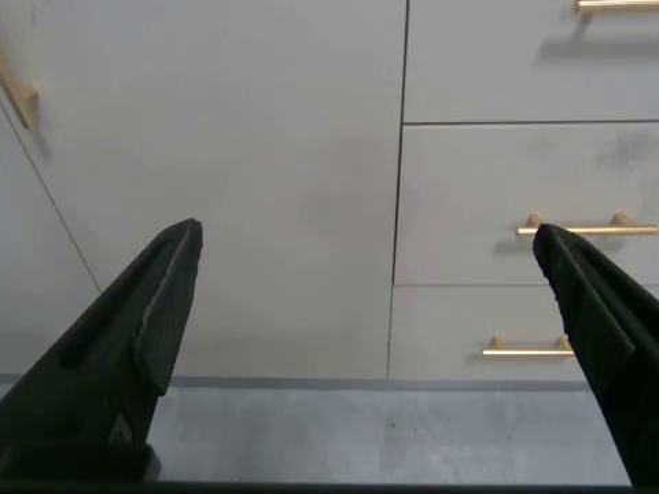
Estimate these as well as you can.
1. Give the depth of the surface at (x=422, y=39) relative to the camera. Answer in inches. No need to be exact. Number only.
15
2. How far from the camera would you say the surface at (x=426, y=78) is (inches)? No need to be exact. Number only.
16
3. camera to the surface at (x=290, y=194) distance pls
Answer in inches. No need to be exact. Number only.
19
4. what is distance of the surface at (x=636, y=146) to the camera
Answer in inches. No need to be exact. Number only.
17
5. Which sits in front relative to the camera, the surface at (x=265, y=421) or the surface at (x=183, y=67)?
surface at (x=183, y=67)
